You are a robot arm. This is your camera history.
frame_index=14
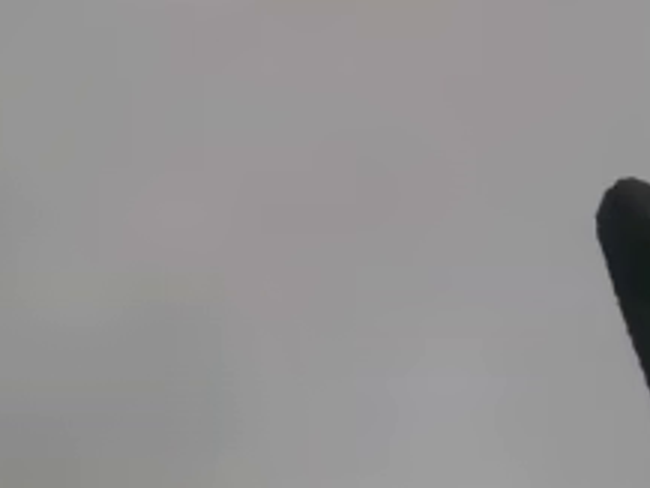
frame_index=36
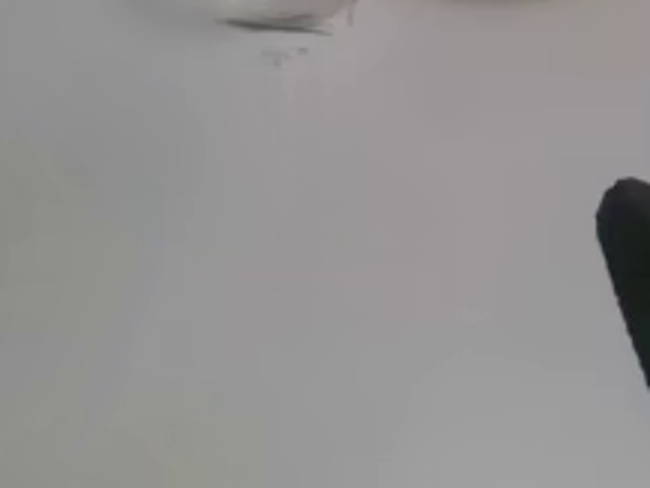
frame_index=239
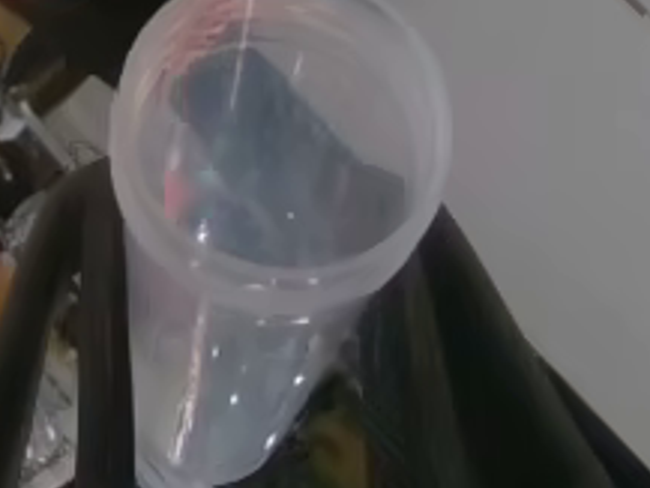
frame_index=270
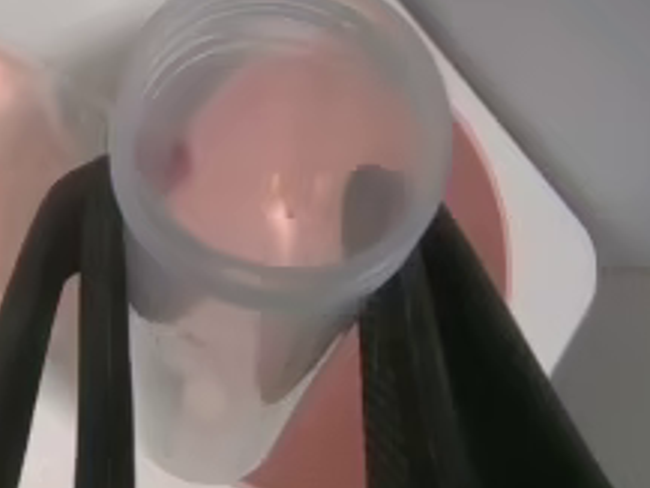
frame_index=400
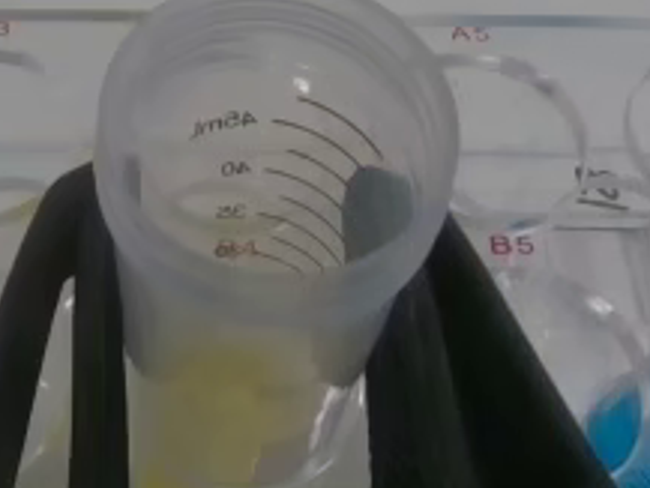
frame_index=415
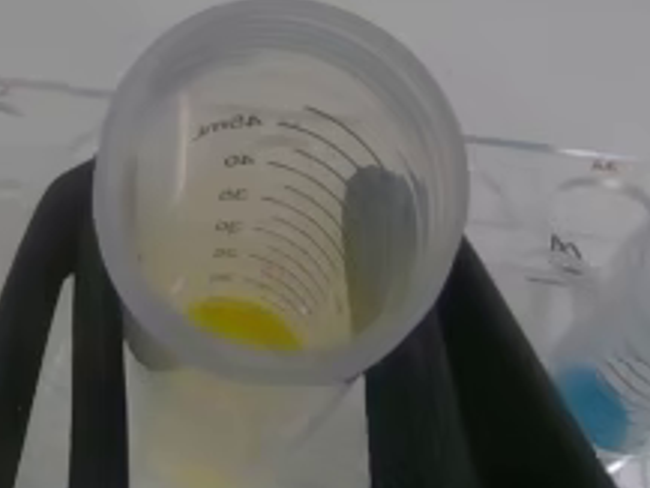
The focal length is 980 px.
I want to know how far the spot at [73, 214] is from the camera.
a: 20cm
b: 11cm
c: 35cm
b
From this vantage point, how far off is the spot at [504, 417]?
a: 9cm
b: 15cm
a
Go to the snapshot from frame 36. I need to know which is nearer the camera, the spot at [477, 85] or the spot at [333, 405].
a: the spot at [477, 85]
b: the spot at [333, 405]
b
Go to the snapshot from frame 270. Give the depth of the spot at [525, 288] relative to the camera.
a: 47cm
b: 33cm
a
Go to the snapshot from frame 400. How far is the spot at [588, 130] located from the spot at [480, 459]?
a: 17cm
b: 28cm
a
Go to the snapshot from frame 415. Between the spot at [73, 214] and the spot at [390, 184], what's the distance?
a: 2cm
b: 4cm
b
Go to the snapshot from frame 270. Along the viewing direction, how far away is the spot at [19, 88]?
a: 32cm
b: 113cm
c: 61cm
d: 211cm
a
